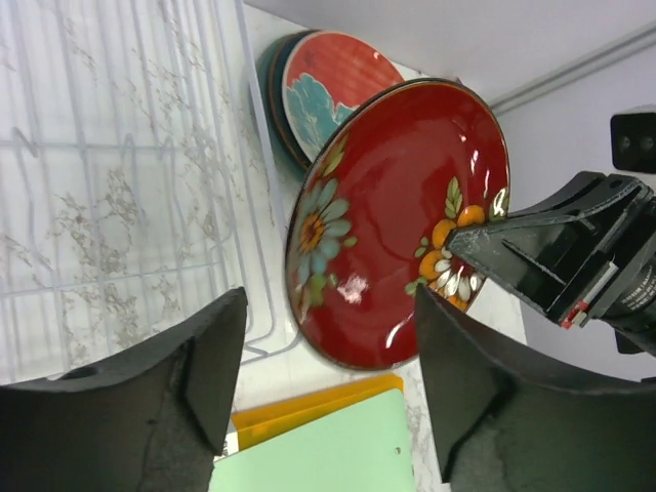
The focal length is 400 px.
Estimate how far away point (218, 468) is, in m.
0.34
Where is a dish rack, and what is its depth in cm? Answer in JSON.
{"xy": [141, 207], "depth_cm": 35.8}
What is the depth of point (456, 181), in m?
0.23
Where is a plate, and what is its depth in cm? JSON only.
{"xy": [413, 168], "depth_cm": 21.4}
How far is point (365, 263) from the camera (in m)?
0.21
